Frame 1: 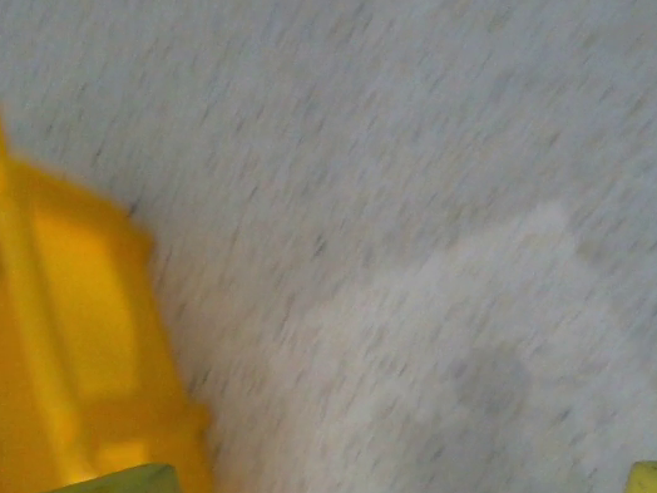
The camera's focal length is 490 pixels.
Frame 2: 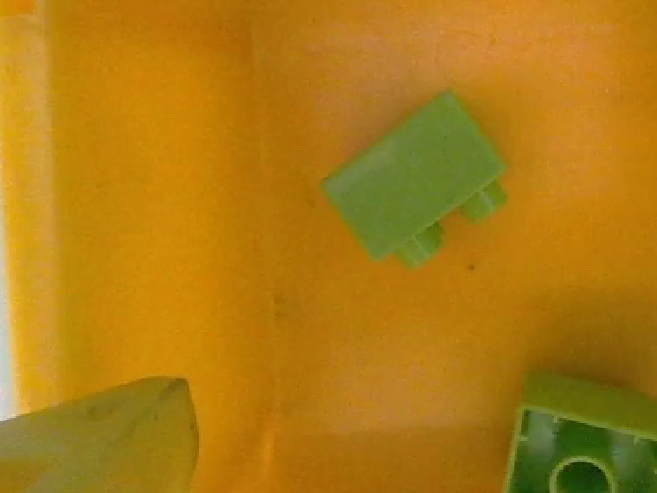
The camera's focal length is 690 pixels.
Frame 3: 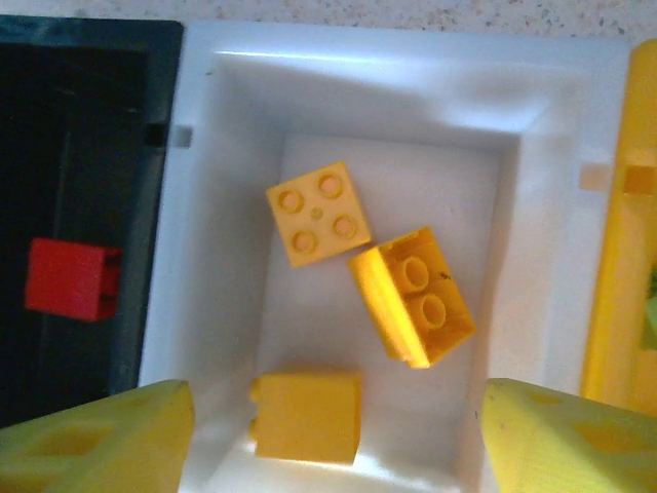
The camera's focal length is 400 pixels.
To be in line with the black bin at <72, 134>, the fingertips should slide 137 mm left.
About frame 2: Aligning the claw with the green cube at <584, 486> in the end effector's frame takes 31 mm right and 54 mm down.
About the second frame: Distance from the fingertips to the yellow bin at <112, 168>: 60 mm.
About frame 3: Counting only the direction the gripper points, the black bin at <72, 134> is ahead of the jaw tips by 145 mm.
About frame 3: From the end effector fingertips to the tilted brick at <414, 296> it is 75 mm.
